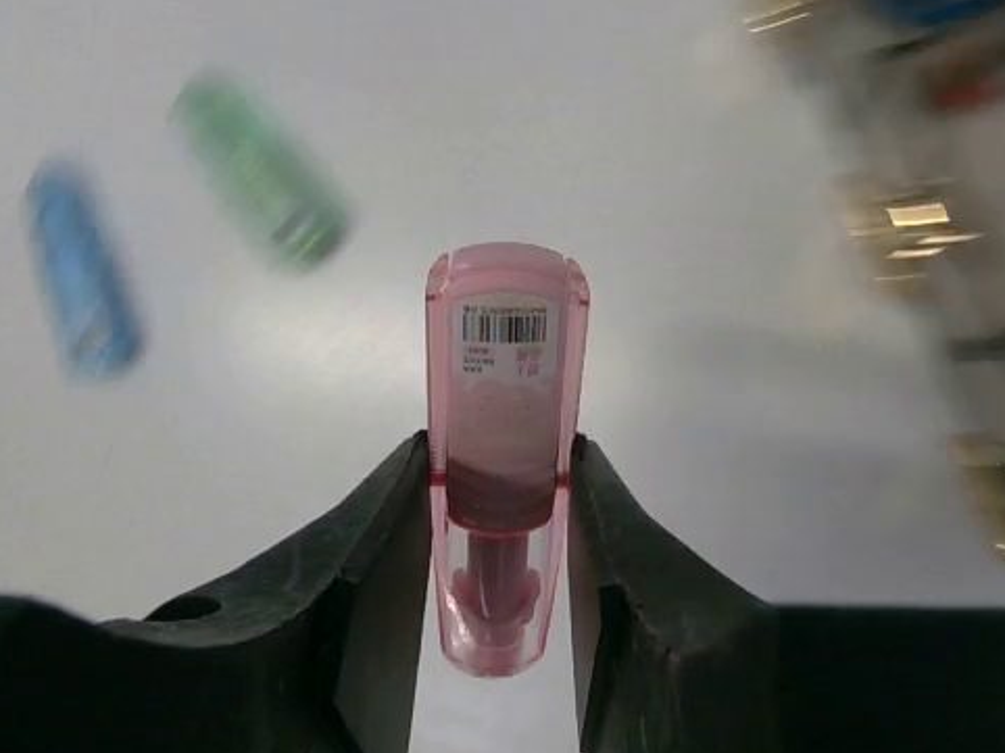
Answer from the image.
Quick question, how long is the blue pen located at <92, 318>?
approx. 86 mm
